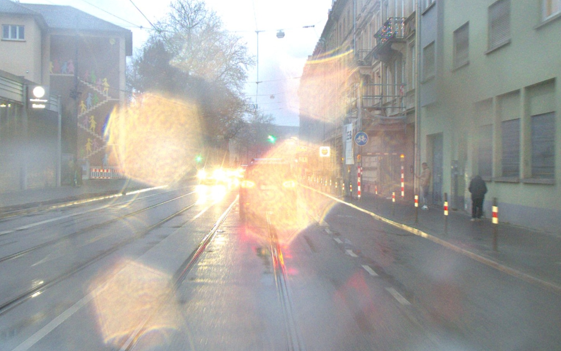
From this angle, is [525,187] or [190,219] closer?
[525,187]

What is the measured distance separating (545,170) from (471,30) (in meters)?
6.68

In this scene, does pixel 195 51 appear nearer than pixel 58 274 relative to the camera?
No

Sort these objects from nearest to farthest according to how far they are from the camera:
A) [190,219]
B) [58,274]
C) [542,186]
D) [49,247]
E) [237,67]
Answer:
[58,274], [49,247], [542,186], [190,219], [237,67]

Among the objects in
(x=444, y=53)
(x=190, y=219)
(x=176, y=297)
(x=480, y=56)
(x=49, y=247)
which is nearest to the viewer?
(x=176, y=297)

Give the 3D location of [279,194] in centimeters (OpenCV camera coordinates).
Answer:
(-2, 53, 1889)

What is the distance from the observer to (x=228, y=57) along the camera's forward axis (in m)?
44.2

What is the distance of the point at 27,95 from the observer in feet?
112

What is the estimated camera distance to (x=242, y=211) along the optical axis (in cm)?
1884

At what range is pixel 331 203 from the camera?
27.8 meters

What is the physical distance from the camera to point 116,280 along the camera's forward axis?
838 cm

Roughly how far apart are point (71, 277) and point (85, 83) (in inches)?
2174

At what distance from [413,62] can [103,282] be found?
23.7 metres

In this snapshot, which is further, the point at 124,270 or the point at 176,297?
the point at 124,270

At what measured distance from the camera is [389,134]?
33.0 metres

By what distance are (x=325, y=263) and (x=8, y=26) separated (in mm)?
52056

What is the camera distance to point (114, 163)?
61.2 meters

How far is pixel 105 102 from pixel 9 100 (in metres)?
29.2

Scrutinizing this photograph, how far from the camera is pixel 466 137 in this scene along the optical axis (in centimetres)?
2255

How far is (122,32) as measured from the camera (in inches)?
2382

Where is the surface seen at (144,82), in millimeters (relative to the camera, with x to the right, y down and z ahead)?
(-12347, -8087, 56560)

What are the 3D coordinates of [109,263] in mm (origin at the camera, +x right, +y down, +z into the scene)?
(-2676, 1308, 9758)

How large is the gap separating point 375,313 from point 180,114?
55.3 m
